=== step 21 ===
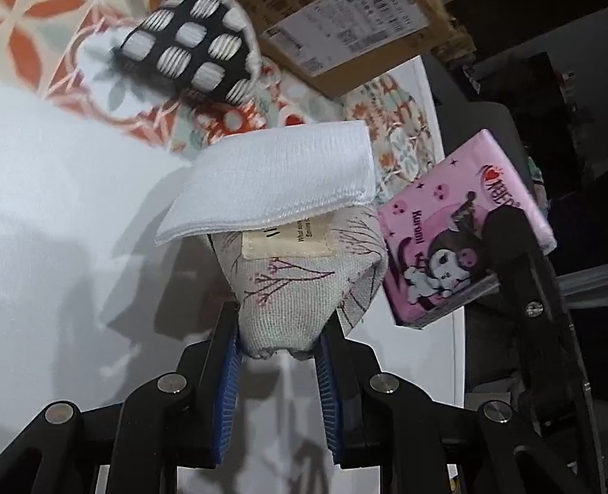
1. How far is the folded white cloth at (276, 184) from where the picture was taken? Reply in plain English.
I'd say 12.1 cm.
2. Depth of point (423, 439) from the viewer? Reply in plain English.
Depth: 6.5 cm.
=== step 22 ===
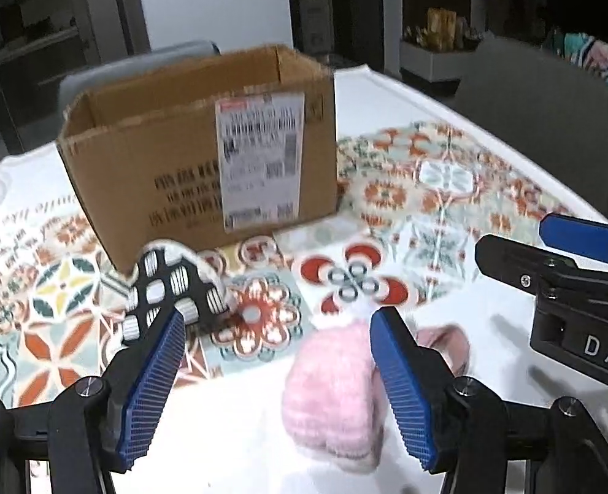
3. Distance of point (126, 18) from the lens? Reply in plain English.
Roughly 112.4 cm.
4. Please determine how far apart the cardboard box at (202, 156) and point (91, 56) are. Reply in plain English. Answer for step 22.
About 156.4 cm, straight-line.
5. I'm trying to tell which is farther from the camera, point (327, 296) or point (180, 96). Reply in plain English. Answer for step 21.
Point (180, 96) is deeper.
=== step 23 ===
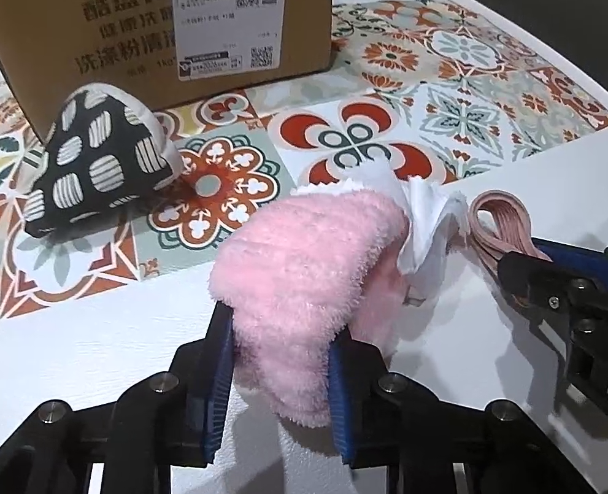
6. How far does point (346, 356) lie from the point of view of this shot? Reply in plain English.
9.2 cm from the camera.
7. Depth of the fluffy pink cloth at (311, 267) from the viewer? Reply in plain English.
Maybe 10.6 cm.
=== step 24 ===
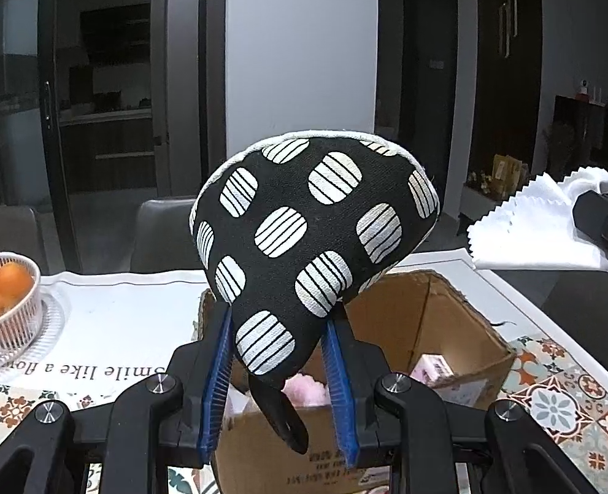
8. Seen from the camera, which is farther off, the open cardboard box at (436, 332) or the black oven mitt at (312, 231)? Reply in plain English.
The open cardboard box.
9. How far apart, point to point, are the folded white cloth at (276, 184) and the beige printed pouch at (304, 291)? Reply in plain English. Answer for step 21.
About 3.6 cm apart.
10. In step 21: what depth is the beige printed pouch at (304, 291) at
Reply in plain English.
Close to 11.1 cm.
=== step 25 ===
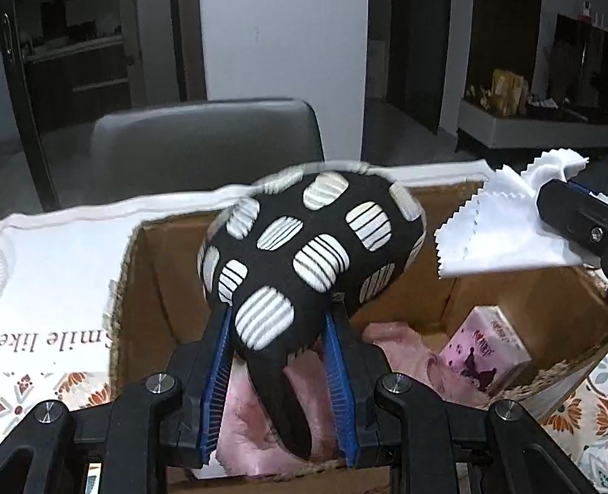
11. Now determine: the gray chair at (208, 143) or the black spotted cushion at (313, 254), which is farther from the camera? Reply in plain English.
I think the gray chair.
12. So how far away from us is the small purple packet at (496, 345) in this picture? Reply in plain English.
Looks like 21.1 cm.
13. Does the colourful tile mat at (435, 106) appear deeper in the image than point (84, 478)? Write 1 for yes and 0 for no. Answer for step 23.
1
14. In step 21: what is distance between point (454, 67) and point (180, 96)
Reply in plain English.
Close to 263.4 cm.
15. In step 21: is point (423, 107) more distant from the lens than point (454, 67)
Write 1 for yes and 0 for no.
0
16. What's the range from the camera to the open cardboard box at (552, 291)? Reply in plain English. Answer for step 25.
18.7 cm, roughly.
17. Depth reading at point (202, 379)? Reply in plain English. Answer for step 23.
Approximately 8.2 cm.
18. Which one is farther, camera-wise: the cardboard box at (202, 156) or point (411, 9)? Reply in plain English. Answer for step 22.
Point (411, 9) is deeper.
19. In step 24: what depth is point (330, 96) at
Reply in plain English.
134.8 cm, roughly.
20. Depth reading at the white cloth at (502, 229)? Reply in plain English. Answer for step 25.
The depth is 13.8 cm.
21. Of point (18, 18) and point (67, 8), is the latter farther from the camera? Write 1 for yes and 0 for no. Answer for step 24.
1
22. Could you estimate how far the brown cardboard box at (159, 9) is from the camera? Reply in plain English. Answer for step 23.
Depth: 18.2 cm.
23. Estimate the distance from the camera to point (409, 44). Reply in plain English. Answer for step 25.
The camera is 281.6 cm from point (409, 44).
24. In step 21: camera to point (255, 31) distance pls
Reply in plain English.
28.0 cm or so.
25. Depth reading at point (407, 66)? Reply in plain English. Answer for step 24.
318.9 cm, roughly.
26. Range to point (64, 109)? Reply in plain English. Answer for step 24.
Point (64, 109) sits about 285.8 cm away.
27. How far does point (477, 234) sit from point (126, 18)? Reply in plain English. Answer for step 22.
~142.4 cm
